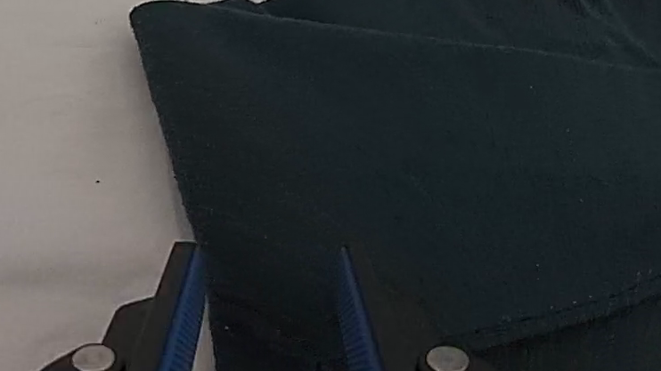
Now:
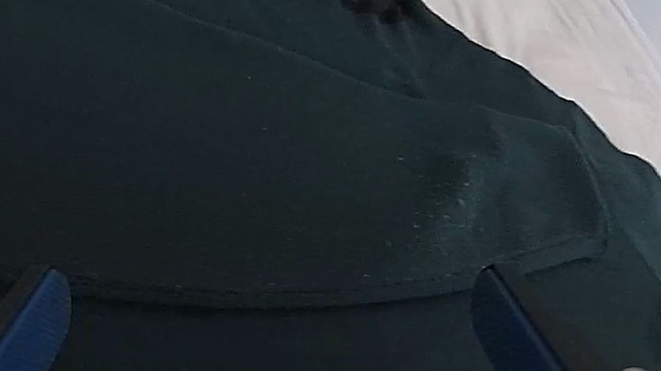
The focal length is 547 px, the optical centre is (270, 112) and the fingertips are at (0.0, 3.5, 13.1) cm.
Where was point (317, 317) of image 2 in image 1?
out of view
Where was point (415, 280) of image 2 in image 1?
out of view
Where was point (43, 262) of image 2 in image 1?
[469, 323]
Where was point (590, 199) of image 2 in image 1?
out of view
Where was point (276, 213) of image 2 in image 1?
[605, 205]
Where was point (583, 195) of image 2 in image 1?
out of view
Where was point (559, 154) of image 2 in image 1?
out of view
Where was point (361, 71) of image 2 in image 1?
[591, 49]
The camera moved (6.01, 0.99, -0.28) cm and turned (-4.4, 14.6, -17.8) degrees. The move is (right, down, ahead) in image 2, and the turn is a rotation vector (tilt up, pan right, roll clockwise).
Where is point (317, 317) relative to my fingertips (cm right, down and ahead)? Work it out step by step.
Same point in image 1: out of view, so can't triangulate
Depth by eye ~ 18.4 cm
Right of the camera ~ 1.7 cm
Down from the camera ~ 7.3 cm
Offset = (right, down, depth) - fingertips = (1.7, 7.3, 18.4) - (0.0, 3.5, 13.1) = (1.7, 3.8, 5.3) cm
Between the fingers? no
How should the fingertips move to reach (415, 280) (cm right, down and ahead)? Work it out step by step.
Same point in image 1: out of view, so can't triangulate
Depth by eye ~ 21.1 cm
Right of the camera ~ 6.0 cm
Down from the camera ~ 6.9 cm
Offset = (right, down, depth) - fingertips = (6.0, 6.9, 21.1) - (0.0, 3.5, 13.1) = (6.0, 3.4, 8.0) cm
Between the fingers? no
